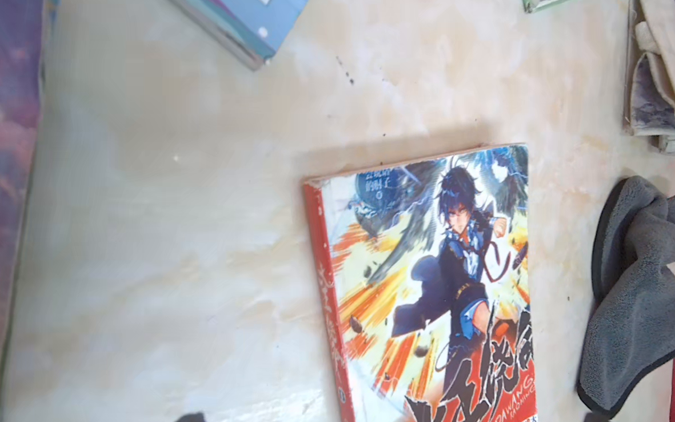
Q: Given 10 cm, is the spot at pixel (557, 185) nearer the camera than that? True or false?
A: false
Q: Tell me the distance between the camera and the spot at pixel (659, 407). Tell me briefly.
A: Roughly 46.5 cm.
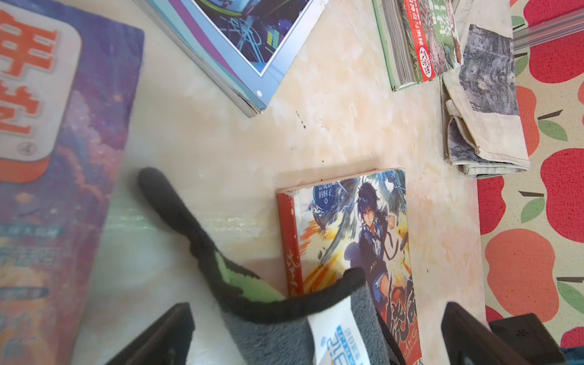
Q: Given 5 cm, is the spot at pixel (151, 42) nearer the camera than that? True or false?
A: false
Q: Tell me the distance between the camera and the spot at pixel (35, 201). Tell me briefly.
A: Roughly 9.0 cm.
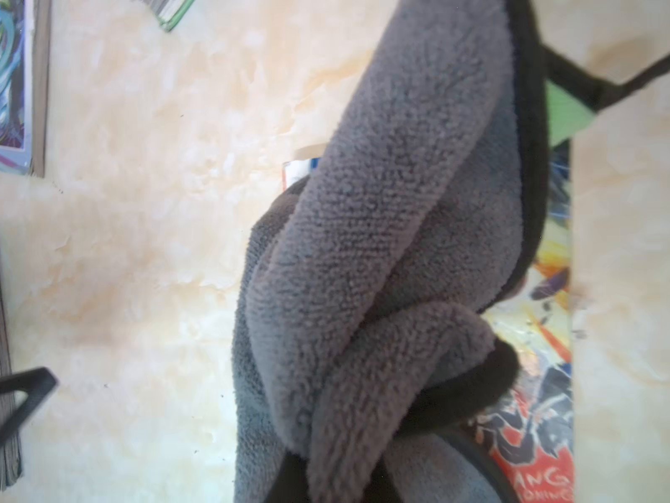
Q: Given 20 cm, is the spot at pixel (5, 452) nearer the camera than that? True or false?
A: false
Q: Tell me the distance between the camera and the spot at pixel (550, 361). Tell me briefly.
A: Roughly 13.8 cm.
